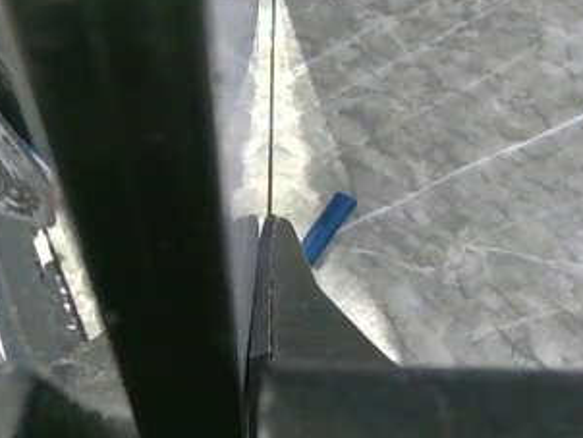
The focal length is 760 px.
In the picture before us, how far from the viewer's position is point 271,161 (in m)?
0.422

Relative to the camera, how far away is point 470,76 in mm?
364

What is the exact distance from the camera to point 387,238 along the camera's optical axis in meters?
0.366

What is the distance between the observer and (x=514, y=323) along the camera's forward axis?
32.0 centimetres

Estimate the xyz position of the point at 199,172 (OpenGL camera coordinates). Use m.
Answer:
(-0.007, 0.004, -0.060)

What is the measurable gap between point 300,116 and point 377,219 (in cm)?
8.2

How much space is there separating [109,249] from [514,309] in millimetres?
283

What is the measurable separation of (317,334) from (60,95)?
0.048m

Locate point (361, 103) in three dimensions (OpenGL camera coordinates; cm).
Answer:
(3.7, 6.1, -39.7)

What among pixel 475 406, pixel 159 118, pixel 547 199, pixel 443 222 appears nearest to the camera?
pixel 475 406

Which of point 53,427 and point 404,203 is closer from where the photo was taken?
point 53,427

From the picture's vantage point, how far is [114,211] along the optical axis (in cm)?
6.0

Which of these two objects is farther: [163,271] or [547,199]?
[547,199]

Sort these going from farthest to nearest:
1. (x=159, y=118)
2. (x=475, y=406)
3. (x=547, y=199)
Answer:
(x=547, y=199), (x=159, y=118), (x=475, y=406)

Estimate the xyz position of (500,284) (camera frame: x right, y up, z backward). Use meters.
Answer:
(0.089, -0.027, -0.328)

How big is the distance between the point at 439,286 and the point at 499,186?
52 millimetres

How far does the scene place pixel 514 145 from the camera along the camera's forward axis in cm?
34.1

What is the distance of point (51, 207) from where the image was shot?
0.731ft

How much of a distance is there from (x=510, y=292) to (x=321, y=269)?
0.097 meters

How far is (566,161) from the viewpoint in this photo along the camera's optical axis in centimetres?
32.5

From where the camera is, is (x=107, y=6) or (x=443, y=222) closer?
(x=107, y=6)

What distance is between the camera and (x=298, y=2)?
17.57 inches

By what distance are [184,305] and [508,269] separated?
28.1cm
